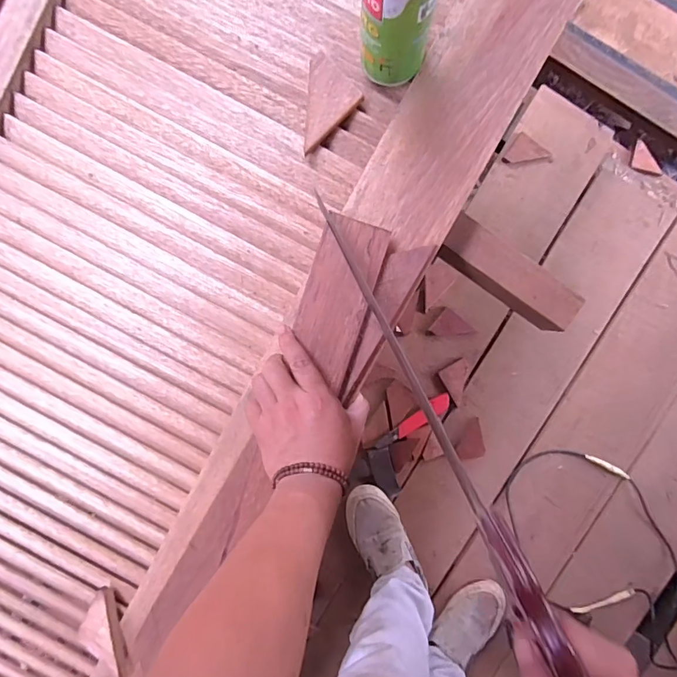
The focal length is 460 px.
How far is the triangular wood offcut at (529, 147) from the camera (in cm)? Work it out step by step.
Edges: (501, 160), (550, 153)
Actual size ~ 10.3 cm
Apparent size = sqrt((550 - 501)**2 + (160 - 153)**2) = 49 px
Depth = focal length * actual size / apparent size = 460 * 10.3 / 49 = 96.7 cm
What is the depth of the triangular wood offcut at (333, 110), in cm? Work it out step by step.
Edges: (318, 53), (312, 152)
Actual size ~ 10.4 cm
Apparent size = sqrt((318 - 312)**2 + (152 - 53)**2) = 99 px
Depth = focal length * actual size / apparent size = 460 * 10.4 / 99 = 48.3 cm
